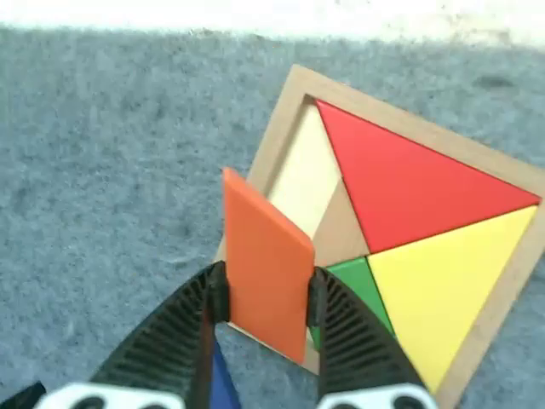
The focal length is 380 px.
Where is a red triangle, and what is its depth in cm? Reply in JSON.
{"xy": [413, 193], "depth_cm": 15.7}
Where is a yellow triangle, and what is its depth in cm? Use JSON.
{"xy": [436, 280], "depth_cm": 15.7}
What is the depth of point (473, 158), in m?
0.151
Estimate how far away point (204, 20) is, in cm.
18.0
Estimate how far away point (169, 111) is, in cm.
18.9
